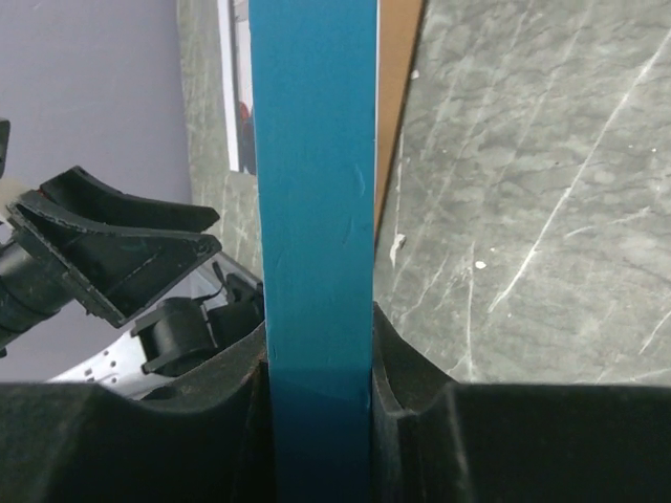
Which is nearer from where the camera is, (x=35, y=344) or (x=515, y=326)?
(x=515, y=326)

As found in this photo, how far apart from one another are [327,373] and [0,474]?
0.063 metres

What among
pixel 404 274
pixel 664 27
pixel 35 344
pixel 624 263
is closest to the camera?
pixel 664 27

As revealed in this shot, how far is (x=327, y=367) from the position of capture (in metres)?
0.089

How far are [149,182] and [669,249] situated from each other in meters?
0.733

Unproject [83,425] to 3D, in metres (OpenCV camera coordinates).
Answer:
(-0.019, 0.013, 0.035)

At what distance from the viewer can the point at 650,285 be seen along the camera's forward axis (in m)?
0.221

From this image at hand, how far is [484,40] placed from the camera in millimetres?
273

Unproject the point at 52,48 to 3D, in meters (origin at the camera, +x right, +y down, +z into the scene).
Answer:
(-0.392, -0.282, 0.636)

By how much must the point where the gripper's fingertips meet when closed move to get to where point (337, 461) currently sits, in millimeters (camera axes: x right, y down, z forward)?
(2, 25, -57)

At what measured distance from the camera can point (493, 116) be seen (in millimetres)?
278

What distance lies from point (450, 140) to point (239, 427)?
277mm

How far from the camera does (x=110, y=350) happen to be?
1.717 feet

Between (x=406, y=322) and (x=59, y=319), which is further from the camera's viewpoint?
(x=59, y=319)

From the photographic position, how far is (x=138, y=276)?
0.308 m

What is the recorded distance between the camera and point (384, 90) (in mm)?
346

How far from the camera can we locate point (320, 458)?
0.093m

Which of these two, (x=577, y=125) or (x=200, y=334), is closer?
(x=577, y=125)

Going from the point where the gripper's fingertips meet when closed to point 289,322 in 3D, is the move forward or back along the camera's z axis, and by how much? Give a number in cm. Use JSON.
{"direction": "back", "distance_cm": 6.3}

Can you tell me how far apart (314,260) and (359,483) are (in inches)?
1.91

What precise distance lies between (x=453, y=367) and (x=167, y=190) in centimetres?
60.8

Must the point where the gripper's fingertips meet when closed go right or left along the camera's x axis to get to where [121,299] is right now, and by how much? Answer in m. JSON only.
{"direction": "left", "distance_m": 0.141}

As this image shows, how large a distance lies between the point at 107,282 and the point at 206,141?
0.423 meters

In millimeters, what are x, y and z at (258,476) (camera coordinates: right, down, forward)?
(-14, 40, 81)

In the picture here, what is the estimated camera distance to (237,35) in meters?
0.526

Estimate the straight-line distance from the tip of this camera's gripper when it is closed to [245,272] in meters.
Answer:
0.513

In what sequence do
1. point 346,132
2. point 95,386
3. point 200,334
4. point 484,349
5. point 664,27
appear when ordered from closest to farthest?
point 95,386
point 346,132
point 664,27
point 484,349
point 200,334
